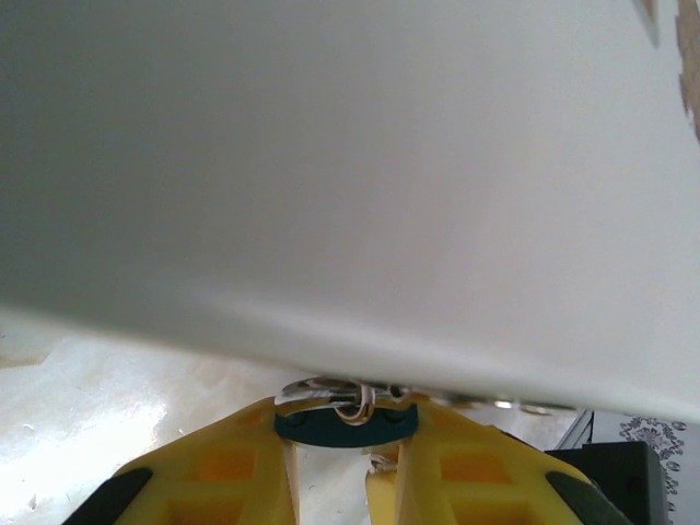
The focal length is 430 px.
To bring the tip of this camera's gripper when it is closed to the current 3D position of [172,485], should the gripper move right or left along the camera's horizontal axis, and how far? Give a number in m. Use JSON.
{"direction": "left", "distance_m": 0.025}

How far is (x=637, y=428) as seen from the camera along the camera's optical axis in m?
0.58

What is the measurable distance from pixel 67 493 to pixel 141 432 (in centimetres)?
2.4

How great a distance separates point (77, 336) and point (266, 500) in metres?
0.09

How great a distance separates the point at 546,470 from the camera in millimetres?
63

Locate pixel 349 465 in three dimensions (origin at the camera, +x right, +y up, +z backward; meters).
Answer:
(0.003, -0.102, -0.219)

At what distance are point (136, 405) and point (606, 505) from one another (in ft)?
0.42

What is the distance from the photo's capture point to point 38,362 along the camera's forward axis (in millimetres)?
114

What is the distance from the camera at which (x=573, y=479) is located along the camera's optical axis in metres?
0.06

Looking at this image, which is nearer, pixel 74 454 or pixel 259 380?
pixel 74 454

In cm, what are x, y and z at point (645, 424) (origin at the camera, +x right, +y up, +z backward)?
(40.8, -21.4, -57.2)

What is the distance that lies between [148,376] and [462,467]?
10.5cm

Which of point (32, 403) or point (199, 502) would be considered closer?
point (199, 502)

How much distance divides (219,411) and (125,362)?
0.04 m

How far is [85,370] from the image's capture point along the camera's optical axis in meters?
0.12

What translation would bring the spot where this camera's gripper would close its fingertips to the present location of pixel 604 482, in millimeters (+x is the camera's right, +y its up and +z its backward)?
(91, -42, -56)

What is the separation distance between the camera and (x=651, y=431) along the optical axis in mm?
569

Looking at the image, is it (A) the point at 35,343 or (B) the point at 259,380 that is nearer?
(A) the point at 35,343

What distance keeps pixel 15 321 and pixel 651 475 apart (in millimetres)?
203

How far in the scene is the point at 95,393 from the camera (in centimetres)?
12.6

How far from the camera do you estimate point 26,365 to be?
0.11 m

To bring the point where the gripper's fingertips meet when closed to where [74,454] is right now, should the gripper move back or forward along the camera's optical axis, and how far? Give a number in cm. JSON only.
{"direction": "forward", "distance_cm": 3.0}

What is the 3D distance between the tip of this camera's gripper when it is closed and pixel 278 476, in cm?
3.4

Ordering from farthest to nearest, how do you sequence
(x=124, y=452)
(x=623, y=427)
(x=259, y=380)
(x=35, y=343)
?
(x=623, y=427)
(x=259, y=380)
(x=124, y=452)
(x=35, y=343)

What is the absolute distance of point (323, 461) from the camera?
204mm

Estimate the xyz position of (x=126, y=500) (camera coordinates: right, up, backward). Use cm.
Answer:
(-2.8, -3.1, -5.6)

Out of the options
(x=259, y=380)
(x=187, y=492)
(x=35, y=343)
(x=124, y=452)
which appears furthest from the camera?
(x=259, y=380)
